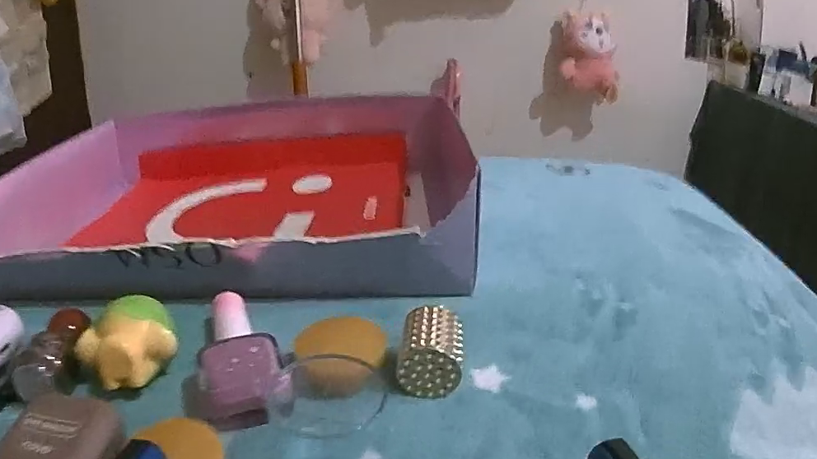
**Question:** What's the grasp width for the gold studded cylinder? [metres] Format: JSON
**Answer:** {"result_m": 0.025}

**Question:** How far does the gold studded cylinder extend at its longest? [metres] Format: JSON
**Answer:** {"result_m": 0.037}

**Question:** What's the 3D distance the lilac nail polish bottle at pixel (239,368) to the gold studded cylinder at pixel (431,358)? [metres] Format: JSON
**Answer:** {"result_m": 0.073}

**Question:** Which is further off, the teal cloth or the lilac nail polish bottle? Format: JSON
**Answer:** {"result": "teal cloth"}

